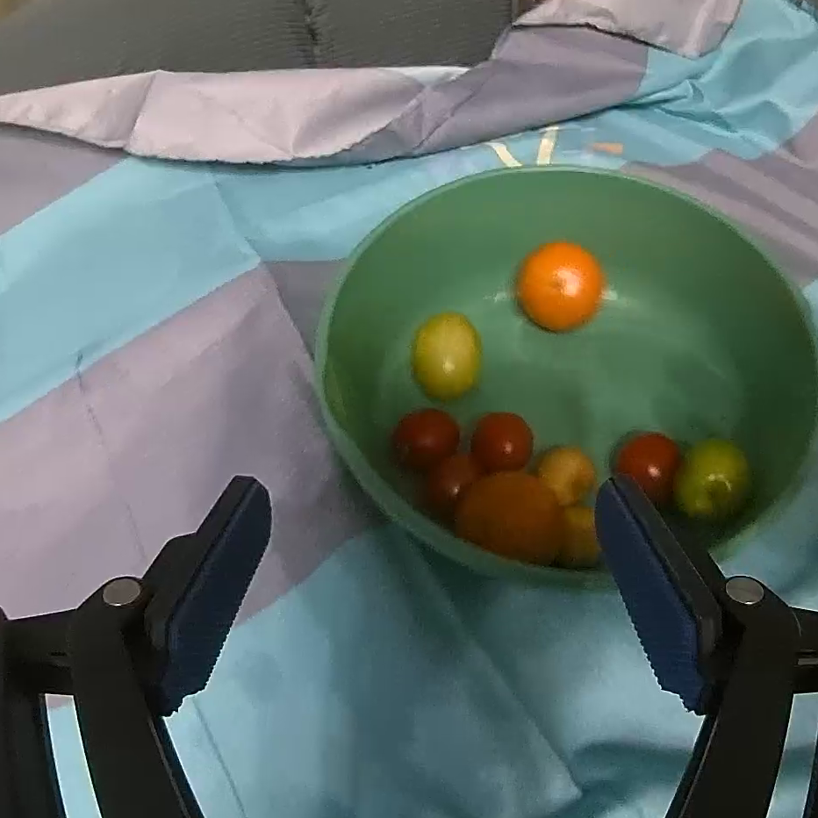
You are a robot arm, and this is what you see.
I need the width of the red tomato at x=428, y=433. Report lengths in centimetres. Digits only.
3.0
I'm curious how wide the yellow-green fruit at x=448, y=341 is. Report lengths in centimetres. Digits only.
3.2
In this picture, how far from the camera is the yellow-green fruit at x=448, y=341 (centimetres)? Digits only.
25.2
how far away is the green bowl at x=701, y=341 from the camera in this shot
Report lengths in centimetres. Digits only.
26.1
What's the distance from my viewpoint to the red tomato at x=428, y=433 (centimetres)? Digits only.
23.4
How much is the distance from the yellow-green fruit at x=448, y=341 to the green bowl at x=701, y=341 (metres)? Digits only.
0.134
